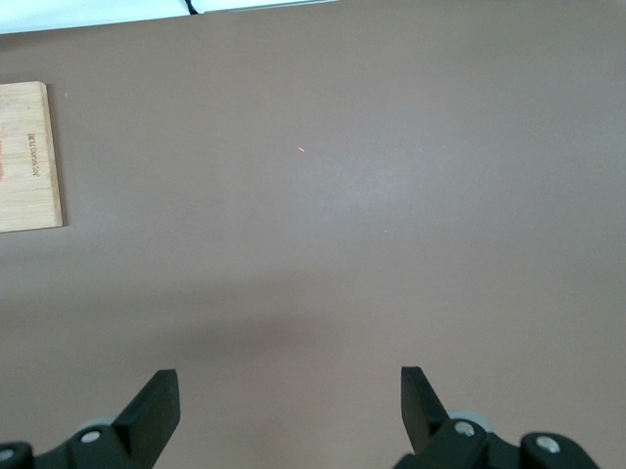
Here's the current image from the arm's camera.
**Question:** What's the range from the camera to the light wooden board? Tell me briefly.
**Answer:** About 61.9 centimetres from the camera.

